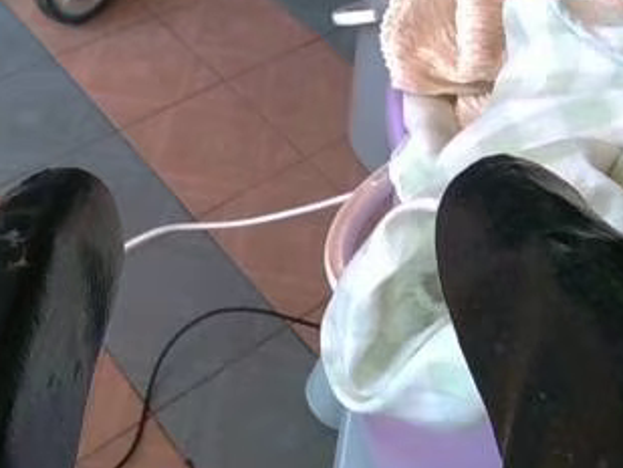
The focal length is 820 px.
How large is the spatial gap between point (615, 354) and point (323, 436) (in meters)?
0.864

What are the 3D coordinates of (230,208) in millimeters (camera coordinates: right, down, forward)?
(-104, -33, 1039)

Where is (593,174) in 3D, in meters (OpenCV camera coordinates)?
(0.073, -0.016, 0.221)

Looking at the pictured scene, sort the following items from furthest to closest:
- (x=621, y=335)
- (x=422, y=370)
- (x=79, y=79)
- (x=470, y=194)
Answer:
(x=79, y=79)
(x=422, y=370)
(x=470, y=194)
(x=621, y=335)

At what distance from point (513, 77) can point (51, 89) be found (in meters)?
0.942

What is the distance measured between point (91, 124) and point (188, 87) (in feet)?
0.488

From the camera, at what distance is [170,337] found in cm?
93.8

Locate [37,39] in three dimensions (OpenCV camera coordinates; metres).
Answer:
(-0.407, -0.288, 1.164)

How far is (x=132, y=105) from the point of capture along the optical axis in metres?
1.111

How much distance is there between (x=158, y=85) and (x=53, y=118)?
0.508 ft

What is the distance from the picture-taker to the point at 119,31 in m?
1.192

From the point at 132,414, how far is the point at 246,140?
1.318 feet

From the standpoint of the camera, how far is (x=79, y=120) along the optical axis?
1.086 m

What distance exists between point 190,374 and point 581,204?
2.826 feet

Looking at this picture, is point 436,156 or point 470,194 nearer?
point 470,194

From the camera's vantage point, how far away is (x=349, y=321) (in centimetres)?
24.3

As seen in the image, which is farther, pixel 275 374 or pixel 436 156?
pixel 275 374

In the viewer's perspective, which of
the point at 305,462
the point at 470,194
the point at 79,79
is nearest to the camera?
the point at 470,194

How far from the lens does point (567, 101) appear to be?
0.830ft

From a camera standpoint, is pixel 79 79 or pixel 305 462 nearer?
pixel 305 462

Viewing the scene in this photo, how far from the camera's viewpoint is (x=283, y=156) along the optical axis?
1096mm

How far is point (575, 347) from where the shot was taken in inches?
2.86

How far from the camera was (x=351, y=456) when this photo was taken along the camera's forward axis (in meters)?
0.576
